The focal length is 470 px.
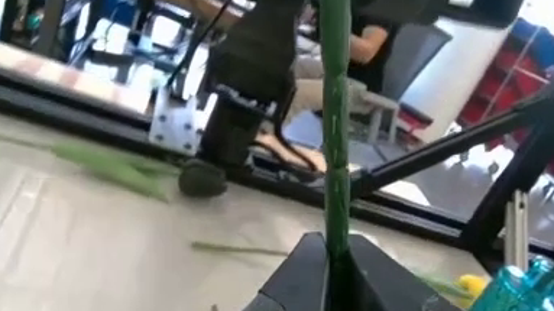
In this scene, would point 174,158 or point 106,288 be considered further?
point 174,158

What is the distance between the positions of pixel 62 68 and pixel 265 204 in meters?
0.32

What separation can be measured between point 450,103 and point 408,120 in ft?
1.42

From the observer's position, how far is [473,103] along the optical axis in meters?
4.25

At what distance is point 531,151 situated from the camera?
553mm

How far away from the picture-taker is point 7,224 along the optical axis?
0.32 m

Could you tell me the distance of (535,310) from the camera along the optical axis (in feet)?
1.15

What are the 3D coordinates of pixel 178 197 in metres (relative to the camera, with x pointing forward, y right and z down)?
(0.444, -0.092, 0.040)

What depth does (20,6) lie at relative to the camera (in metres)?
2.04

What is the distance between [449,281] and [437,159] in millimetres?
140

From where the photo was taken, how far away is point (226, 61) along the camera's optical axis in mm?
466

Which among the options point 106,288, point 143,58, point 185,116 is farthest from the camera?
point 143,58

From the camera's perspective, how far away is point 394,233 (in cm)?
57.0

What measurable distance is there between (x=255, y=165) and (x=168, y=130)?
10.3 centimetres

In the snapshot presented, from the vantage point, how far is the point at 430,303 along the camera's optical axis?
0.227 feet

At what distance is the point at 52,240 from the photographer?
0.33 m

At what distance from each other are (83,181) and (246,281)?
0.17m

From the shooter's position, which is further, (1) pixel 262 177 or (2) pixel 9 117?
(1) pixel 262 177

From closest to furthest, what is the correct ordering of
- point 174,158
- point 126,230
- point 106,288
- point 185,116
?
point 106,288 → point 126,230 → point 174,158 → point 185,116

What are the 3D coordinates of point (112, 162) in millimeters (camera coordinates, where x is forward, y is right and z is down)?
(435, -151, 7)

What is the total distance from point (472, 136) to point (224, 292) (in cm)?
35.2

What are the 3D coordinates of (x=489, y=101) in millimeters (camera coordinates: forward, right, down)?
(4182, 1919, -481)

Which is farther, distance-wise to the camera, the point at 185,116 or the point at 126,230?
the point at 185,116
